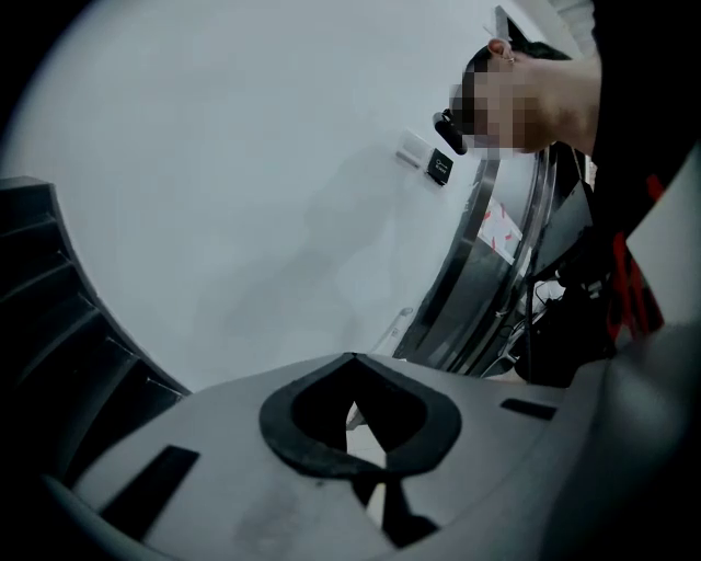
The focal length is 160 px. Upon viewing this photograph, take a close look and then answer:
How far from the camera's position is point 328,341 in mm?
539

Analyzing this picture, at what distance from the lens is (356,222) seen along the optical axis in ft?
1.392

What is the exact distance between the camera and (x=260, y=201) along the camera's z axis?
13.80 inches

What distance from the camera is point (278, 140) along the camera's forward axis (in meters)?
0.308

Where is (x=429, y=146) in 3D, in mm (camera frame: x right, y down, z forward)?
(226, -387, 382)

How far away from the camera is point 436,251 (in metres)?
0.512

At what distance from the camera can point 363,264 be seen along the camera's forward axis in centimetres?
47.0

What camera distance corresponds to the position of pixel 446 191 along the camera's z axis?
1.458 ft

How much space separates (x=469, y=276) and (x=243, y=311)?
1.093 metres

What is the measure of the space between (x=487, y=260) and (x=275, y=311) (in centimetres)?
115.3

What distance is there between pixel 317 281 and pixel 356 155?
350 mm

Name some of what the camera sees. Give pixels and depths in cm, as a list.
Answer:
- white wall (219, 165): 29.2 cm

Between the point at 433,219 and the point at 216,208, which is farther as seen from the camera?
the point at 433,219

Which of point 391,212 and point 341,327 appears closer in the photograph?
point 391,212

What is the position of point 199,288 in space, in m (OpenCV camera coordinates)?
(-0.442, 0.031, 0.376)

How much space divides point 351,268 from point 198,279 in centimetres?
44.4

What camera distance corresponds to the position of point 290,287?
1.456ft

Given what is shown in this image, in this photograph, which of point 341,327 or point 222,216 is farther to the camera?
point 341,327
